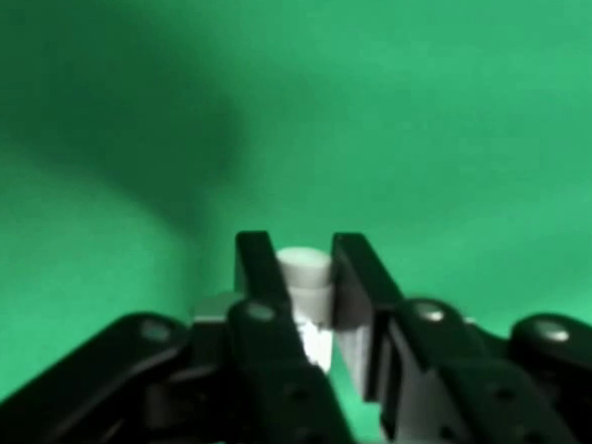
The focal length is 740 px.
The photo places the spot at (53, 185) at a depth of 19cm.
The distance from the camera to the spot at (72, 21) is 17cm.
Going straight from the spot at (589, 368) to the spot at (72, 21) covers 13cm.
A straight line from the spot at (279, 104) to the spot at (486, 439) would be 14cm long.
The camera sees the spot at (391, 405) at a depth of 14cm.
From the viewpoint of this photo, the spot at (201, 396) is 12cm away.
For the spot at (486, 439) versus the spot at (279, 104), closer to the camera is the spot at (486, 439).
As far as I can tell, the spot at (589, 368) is 12cm from the camera.
